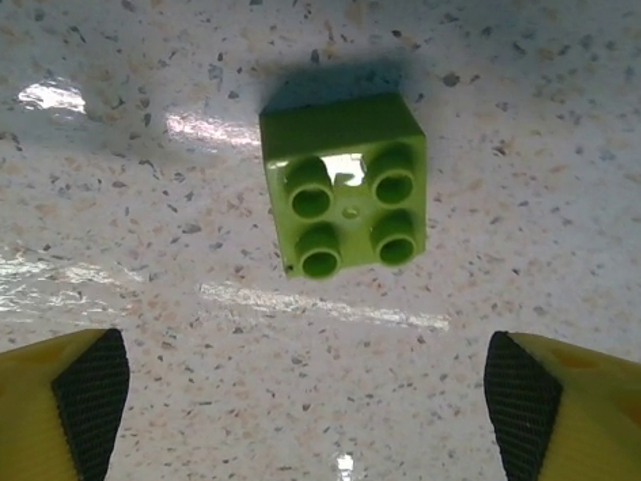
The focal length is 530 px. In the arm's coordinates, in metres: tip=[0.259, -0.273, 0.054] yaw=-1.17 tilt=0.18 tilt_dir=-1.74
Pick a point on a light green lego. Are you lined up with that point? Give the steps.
Light green lego: pixel (345, 185)
Where the gripper would land: (291, 272)
Error right in the image: about 0.011 m
Error up in the image: about 0.019 m
Image right, in the arm's axes = (cos(yaw), sin(yaw)) = (cos(-1.17), sin(-1.17)) = (0.390, -0.921)
Image up, in the arm's axes = (-sin(yaw), cos(yaw)) = (0.921, 0.390)
Move = error right * image right + error up * image up = 0.011 * (0.390, -0.921) + 0.019 * (0.921, 0.390) = (0.022, -0.003) m
Target = tip + move = (0.259, -0.273) + (0.022, -0.003) = (0.281, -0.276) m
Length of the move = sqrt(0.022^2 + (-0.003)^2) = 0.022 m
Lined up (within 0.02 m)? 0.022 >= 0.02, so no
